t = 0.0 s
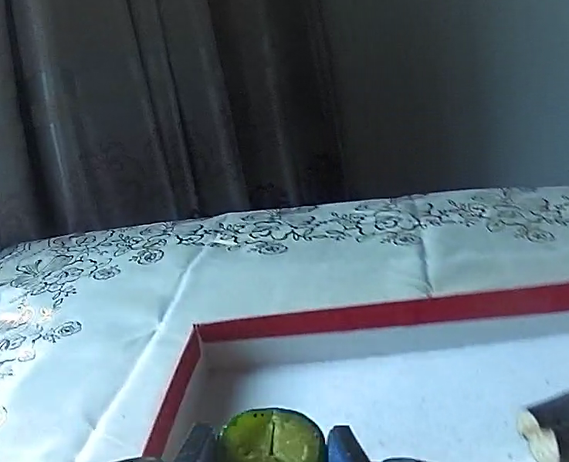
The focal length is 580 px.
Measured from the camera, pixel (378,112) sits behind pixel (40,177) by 53.4 centimeters.
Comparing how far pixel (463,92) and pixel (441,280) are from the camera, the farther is pixel (463,92).
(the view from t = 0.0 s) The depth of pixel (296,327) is 34.2 centimeters.
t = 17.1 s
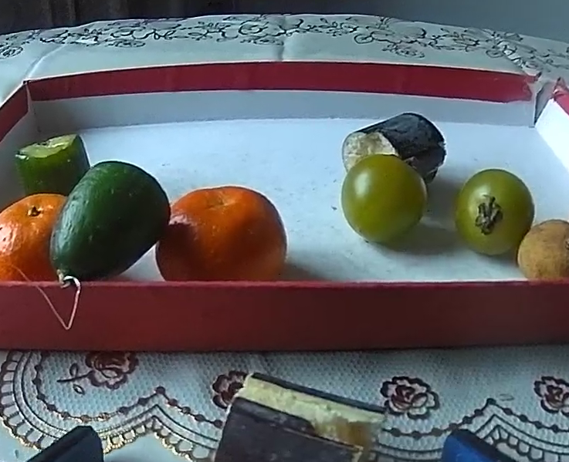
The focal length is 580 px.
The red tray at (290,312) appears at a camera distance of 16.8 centimeters.
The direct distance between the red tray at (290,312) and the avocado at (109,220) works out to 6.1 centimeters.
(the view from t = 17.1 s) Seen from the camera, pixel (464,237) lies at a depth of 22.5 centimeters.
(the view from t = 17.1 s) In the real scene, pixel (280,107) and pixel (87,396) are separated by 20.8 centimeters, point to point.
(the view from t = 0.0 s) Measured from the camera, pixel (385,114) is 124.6 centimeters away.
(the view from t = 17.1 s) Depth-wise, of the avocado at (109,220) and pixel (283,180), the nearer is the avocado at (109,220).
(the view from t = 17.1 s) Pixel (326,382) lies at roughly 17.5 centimeters from the camera.
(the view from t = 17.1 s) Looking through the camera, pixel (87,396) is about 16.8 centimeters away.
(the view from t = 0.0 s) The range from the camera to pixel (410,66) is 117.5 centimeters.
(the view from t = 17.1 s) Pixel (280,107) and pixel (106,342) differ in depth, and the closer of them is pixel (106,342).
